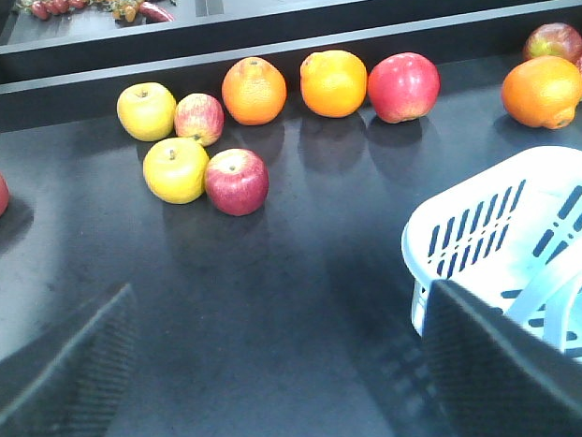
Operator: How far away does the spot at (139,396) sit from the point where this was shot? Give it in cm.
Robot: 44.5 cm.
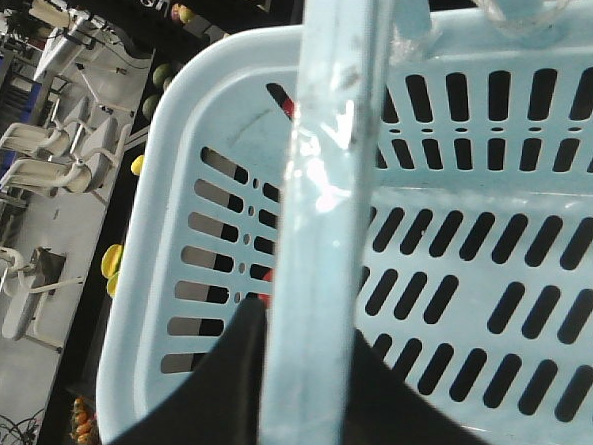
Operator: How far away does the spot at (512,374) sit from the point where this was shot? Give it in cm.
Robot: 28.9 cm.
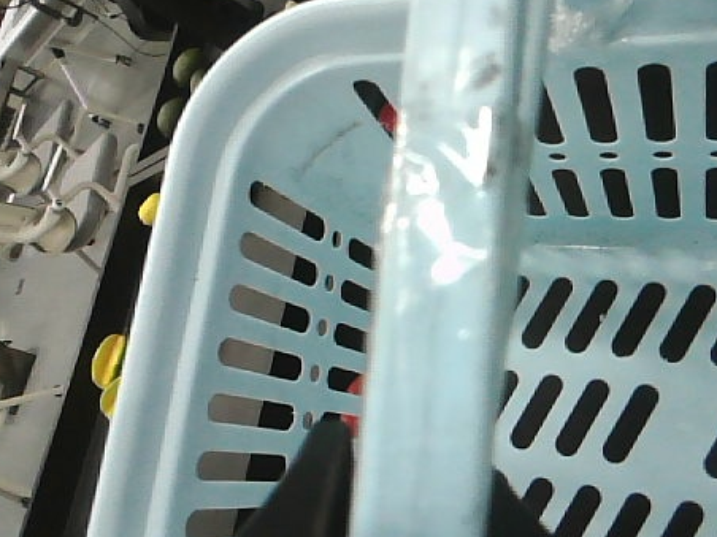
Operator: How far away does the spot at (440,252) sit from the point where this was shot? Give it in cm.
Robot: 8.5 cm.
